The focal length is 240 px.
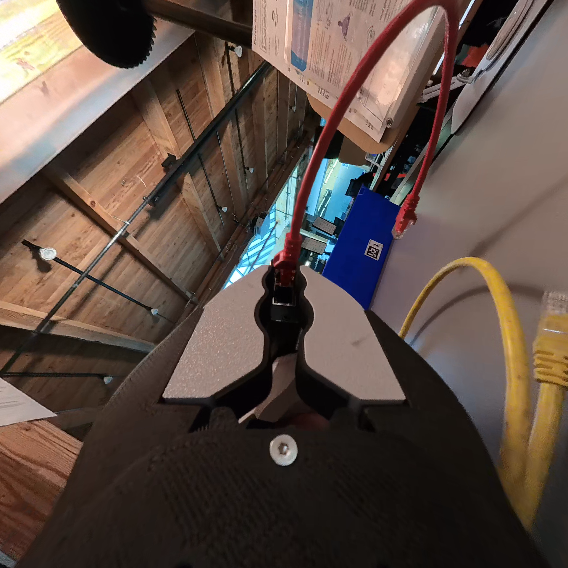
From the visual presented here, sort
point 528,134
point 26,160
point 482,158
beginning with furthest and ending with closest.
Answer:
1. point 26,160
2. point 482,158
3. point 528,134

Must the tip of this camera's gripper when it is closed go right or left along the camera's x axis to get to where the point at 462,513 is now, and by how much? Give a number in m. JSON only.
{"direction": "right", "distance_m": 0.031}

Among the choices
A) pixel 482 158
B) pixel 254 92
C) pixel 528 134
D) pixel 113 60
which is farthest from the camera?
pixel 254 92

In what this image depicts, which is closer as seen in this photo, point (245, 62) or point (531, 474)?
point (531, 474)

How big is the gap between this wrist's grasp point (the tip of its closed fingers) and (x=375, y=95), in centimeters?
40.5

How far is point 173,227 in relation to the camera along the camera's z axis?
163.19 inches

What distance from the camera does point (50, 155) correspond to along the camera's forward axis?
1255 millimetres

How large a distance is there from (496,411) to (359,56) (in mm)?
500

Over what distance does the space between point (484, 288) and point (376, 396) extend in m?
0.154

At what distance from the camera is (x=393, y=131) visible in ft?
1.306

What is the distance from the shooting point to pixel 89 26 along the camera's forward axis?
2.686 ft

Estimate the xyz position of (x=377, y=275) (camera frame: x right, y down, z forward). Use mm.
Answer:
(182, -17, 466)

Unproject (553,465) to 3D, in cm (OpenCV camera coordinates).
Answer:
(9.8, 6.6, 8.7)

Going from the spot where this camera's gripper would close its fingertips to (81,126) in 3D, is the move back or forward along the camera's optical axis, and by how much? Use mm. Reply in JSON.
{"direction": "forward", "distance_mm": 1193}

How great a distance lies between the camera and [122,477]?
46 millimetres

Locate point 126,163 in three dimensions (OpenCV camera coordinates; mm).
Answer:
(-1869, -1433, 2832)

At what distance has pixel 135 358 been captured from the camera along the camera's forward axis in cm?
464.9

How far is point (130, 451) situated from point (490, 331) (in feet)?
0.596

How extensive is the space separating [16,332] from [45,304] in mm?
355

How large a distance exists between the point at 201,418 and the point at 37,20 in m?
2.501

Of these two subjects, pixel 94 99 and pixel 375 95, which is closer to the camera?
pixel 375 95

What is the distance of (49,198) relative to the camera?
7.424 feet

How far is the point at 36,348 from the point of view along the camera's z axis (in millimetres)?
2766

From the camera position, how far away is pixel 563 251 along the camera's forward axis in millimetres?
121

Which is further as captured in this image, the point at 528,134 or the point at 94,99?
the point at 94,99

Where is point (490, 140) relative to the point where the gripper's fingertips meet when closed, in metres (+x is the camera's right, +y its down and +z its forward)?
(0.221, -0.145, 0.110)

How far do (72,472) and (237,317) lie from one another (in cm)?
5.5
